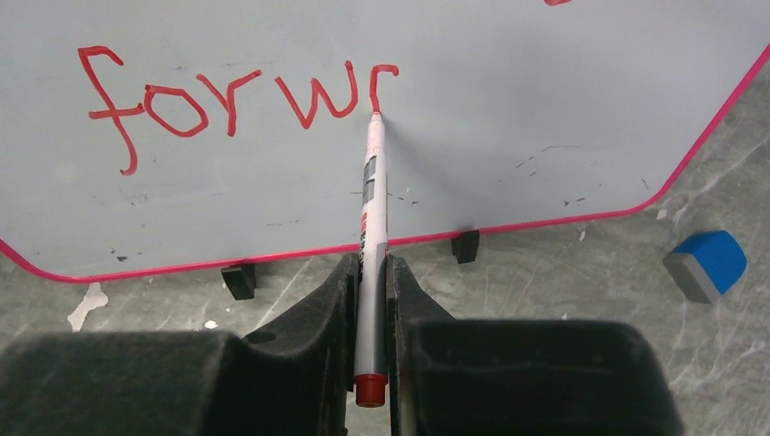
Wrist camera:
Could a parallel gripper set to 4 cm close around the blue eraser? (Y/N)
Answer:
N
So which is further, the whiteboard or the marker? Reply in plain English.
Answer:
Out of the whiteboard and the marker, the one further from the camera is the whiteboard.
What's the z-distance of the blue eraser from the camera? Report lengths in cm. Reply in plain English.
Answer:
Looking through the camera, the blue eraser is about 30.5 cm away.
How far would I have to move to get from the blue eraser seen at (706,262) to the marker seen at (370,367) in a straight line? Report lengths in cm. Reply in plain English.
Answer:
Taking depth into account, the blue eraser seen at (706,262) and the marker seen at (370,367) are 32.2 cm apart.
